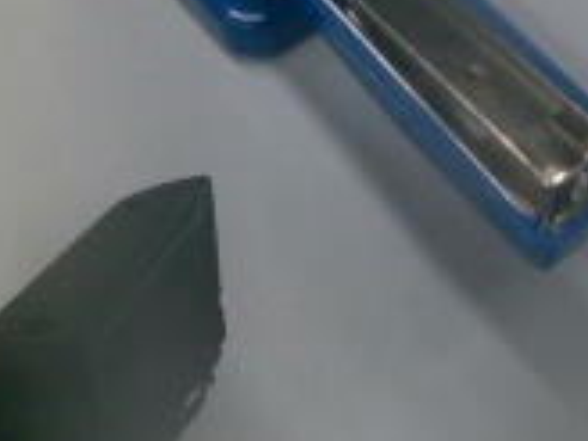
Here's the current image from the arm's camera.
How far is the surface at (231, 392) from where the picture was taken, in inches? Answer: 5.8
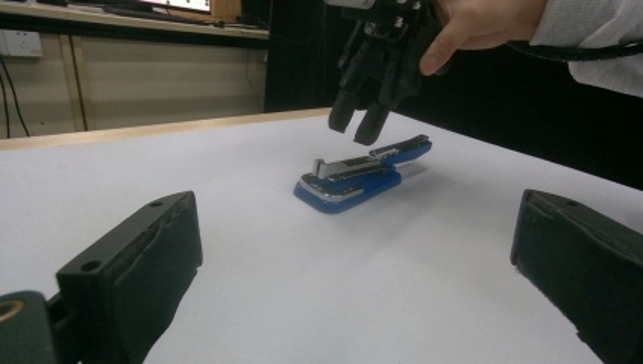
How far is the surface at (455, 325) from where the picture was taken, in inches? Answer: 8.1
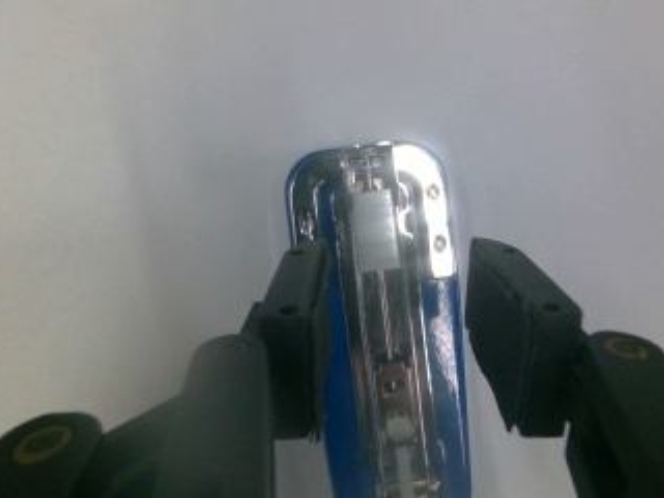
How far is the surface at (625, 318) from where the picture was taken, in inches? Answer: 6.3
